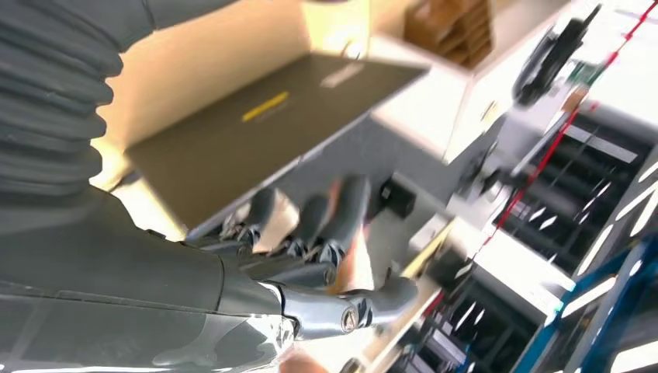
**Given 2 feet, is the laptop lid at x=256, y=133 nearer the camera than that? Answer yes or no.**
yes

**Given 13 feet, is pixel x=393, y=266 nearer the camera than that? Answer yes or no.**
yes

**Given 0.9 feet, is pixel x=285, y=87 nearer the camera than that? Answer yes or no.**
no

